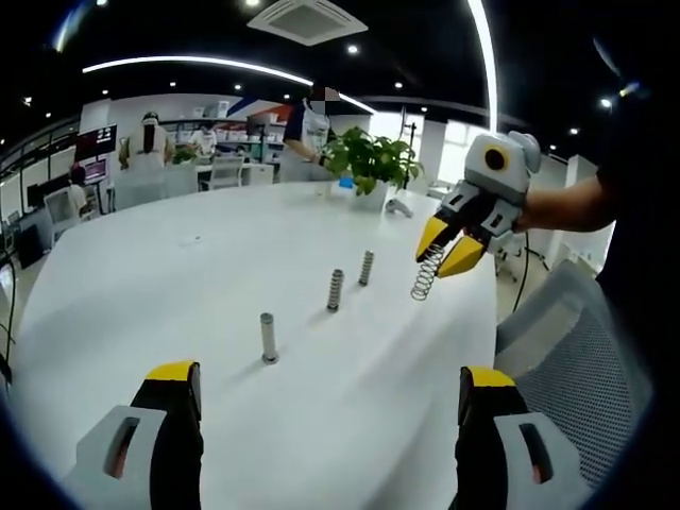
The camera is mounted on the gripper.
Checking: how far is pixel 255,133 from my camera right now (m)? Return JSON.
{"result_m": 3.297}
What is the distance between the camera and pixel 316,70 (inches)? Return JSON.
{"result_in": 135.5}
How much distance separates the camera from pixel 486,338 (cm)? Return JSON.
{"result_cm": 26.3}
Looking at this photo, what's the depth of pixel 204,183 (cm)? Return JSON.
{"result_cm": 241.0}
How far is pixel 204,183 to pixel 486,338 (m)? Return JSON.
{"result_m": 3.110}
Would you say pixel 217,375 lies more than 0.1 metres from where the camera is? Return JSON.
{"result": true}
